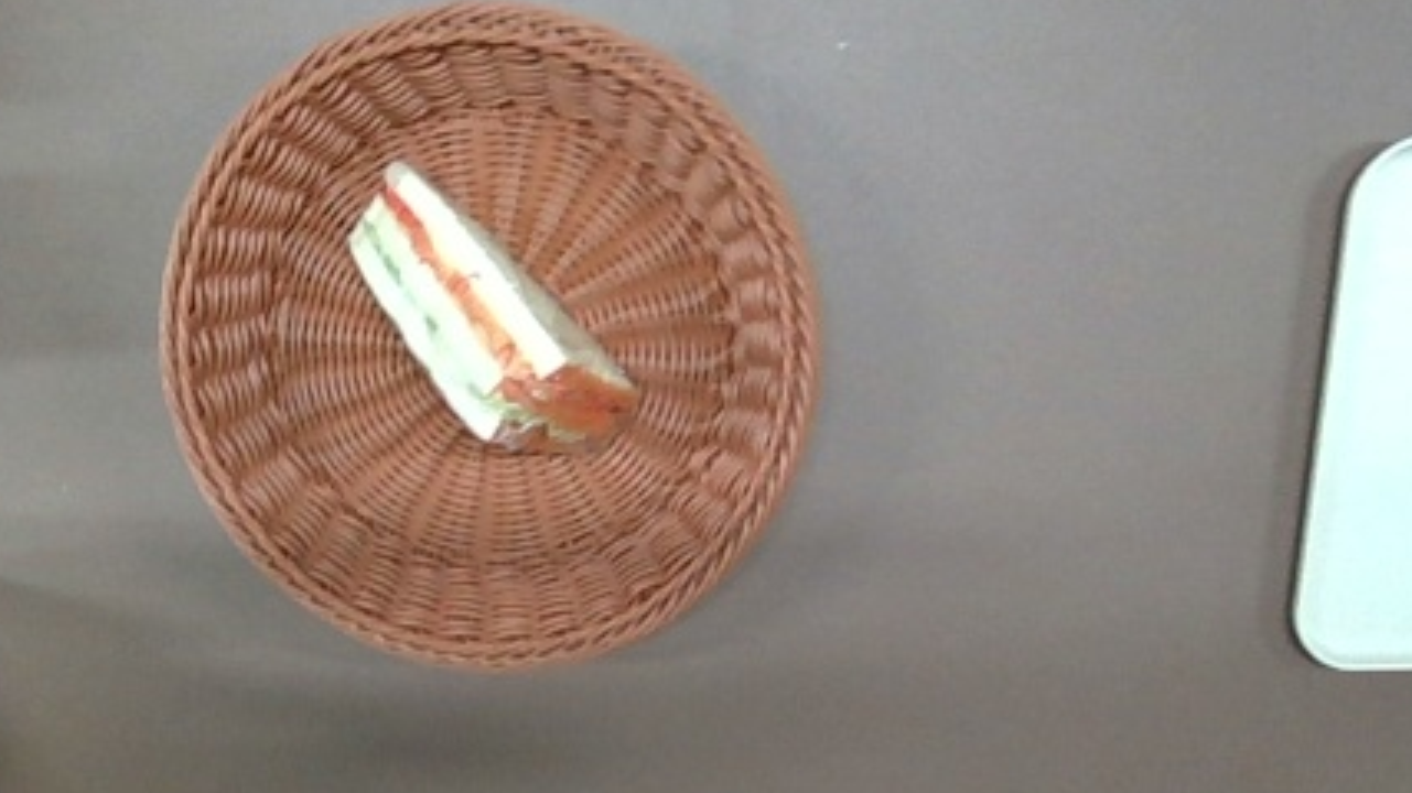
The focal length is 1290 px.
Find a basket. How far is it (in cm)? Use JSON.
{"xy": [434, 543], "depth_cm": 63.5}
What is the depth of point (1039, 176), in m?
0.61
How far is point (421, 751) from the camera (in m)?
0.68
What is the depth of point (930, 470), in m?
0.65
